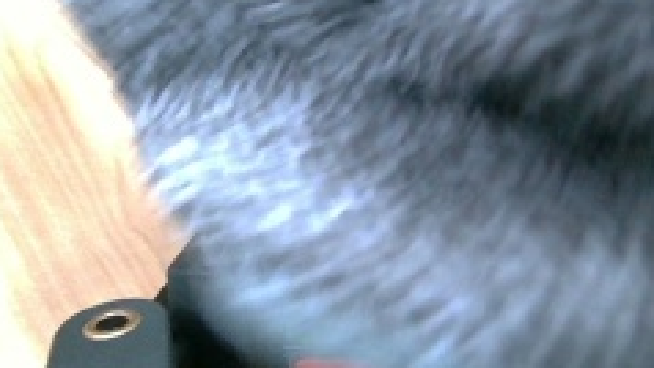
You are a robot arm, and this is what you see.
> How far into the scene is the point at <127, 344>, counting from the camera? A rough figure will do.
Approx. 0.07 m
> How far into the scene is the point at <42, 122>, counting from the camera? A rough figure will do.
Approx. 0.20 m
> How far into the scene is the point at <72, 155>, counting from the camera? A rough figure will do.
Approx. 0.19 m
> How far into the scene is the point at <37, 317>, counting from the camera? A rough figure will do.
Approx. 0.16 m
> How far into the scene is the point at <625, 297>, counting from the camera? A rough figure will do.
Approx. 0.06 m
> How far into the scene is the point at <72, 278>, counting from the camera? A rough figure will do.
Approx. 0.16 m
